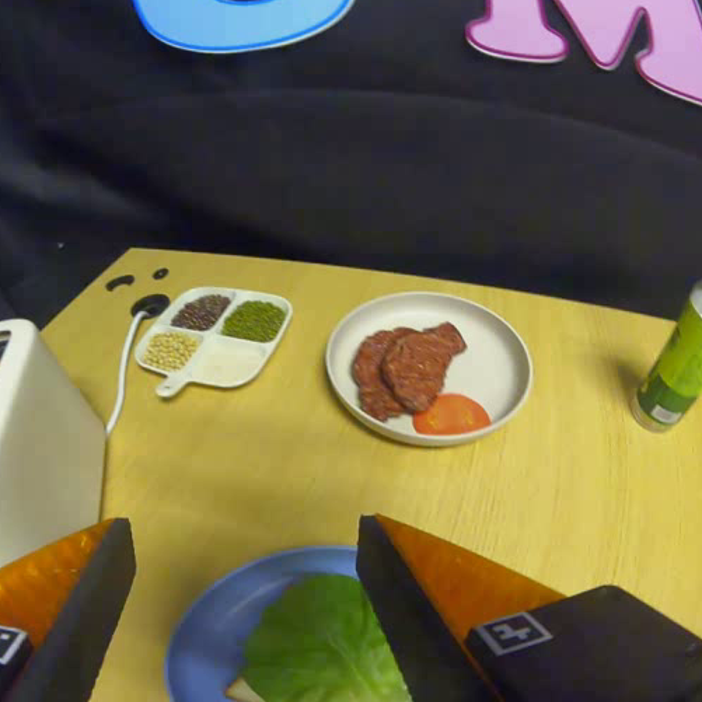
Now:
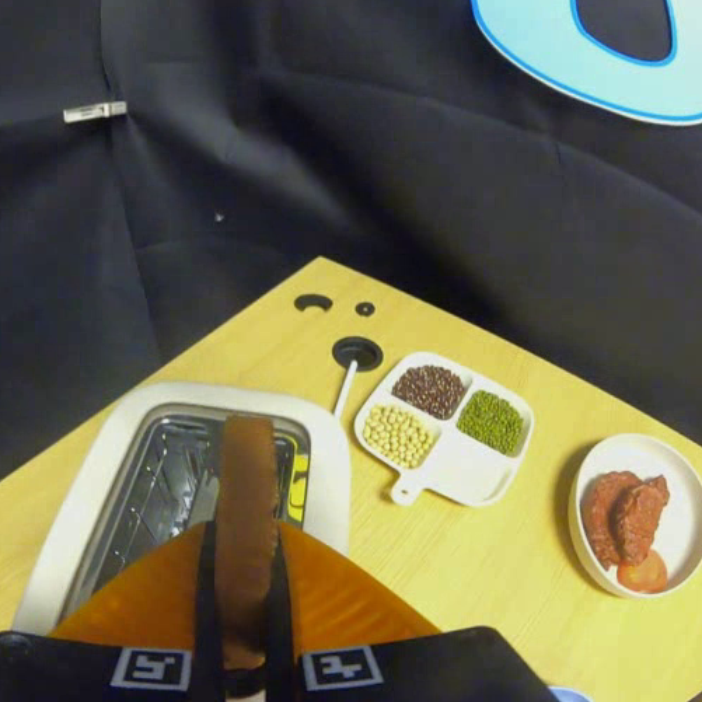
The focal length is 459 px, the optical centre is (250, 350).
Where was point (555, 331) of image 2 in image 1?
[327, 241]
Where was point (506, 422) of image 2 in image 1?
[266, 318]
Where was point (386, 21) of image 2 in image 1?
[97, 55]
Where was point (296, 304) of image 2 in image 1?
[108, 287]
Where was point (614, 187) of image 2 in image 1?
[302, 104]
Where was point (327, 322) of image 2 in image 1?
[129, 293]
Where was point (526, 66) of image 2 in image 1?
[194, 45]
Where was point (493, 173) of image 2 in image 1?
[211, 136]
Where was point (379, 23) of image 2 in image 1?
[93, 58]
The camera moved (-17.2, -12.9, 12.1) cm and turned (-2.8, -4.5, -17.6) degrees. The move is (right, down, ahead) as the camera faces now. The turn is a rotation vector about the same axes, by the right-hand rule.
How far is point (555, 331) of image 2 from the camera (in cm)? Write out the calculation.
Same point in image 1: (327, 241)
Lens distortion: too large to triangulate
Depth by eye ≈ 48.2 cm
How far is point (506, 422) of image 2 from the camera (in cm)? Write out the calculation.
Same point in image 1: (266, 318)
Lens distortion: too large to triangulate
Depth by eye ≈ 38.5 cm
